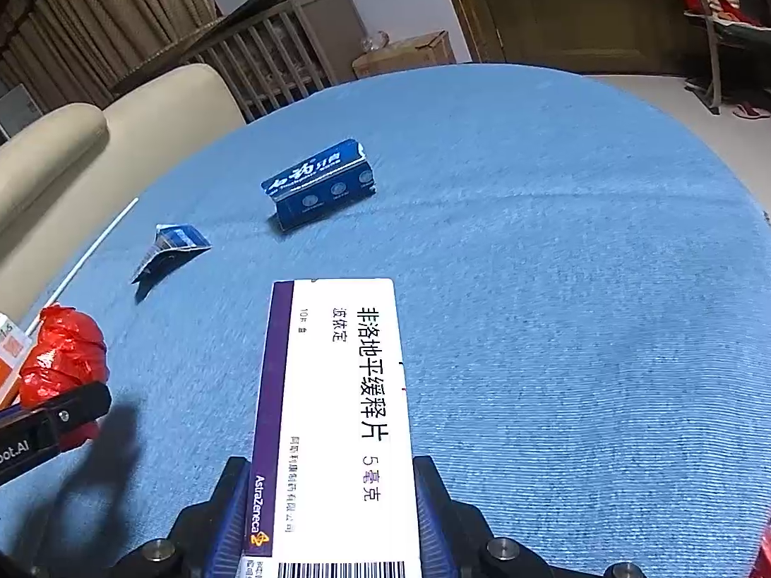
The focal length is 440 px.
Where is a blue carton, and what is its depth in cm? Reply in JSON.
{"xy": [338, 174], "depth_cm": 31.4}
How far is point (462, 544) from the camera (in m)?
0.078
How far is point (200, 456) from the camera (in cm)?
22.6
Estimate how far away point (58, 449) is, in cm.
14.5
